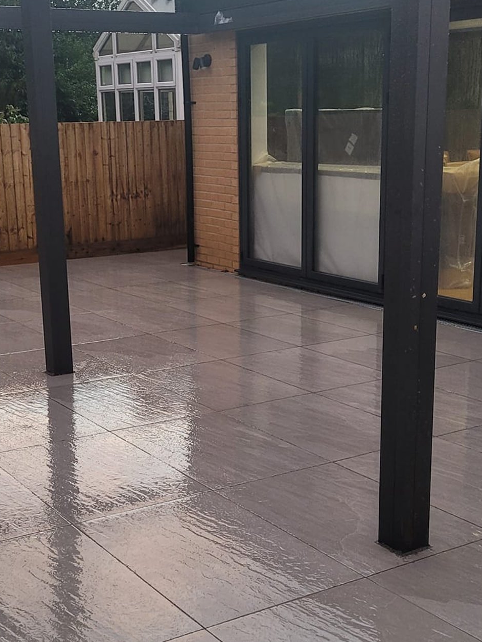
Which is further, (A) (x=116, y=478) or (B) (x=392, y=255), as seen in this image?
(A) (x=116, y=478)

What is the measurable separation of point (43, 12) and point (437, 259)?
351 cm

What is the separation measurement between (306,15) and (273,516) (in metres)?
5.92

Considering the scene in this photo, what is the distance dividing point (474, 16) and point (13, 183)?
6.07m

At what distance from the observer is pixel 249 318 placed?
819cm

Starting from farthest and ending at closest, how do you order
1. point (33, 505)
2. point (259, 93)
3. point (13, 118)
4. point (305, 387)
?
point (13, 118) → point (259, 93) → point (305, 387) → point (33, 505)

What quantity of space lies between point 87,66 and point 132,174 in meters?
23.2

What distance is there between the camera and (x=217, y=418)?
5.44 m

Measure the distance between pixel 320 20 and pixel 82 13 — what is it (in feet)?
7.40

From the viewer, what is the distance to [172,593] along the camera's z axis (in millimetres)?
3398

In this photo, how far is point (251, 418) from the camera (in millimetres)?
5443

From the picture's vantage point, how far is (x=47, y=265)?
6190 millimetres

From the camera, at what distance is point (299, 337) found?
7502 millimetres

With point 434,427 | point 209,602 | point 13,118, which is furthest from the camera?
point 13,118

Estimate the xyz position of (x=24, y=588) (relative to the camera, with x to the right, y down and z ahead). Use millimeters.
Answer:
(-797, 987, 3442)

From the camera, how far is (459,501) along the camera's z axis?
14.0ft

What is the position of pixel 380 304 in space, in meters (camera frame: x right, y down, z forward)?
(1.26, -0.15, 8.63)

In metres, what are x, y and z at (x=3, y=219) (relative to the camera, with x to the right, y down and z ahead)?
(-2.85, -1.22, 11.33)

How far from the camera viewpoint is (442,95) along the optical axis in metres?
3.37

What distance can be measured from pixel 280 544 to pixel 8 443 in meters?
1.86

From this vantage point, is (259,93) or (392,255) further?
(259,93)

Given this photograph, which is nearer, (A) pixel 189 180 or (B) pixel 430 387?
(B) pixel 430 387

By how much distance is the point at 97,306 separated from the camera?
8797mm
